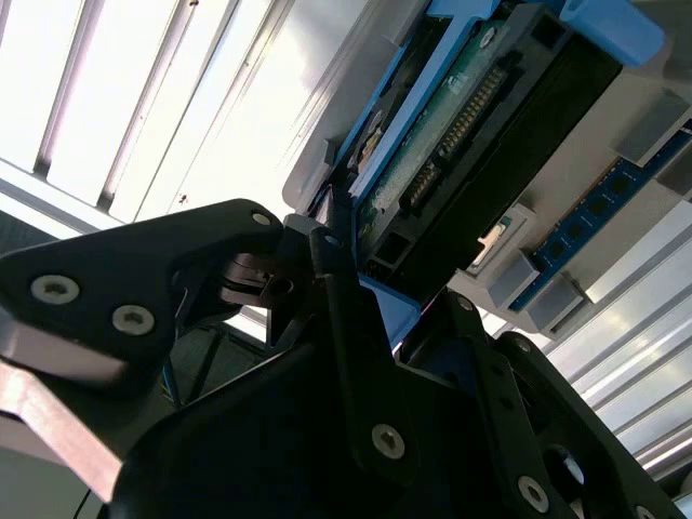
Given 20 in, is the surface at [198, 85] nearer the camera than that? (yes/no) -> Yes.
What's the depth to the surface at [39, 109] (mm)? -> 243 mm.
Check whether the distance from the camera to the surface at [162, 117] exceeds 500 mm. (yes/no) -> No.
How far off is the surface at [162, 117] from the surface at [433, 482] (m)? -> 0.240 m.
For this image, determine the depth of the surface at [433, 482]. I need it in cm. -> 7.2 cm.
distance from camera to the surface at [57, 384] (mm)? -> 64 mm.
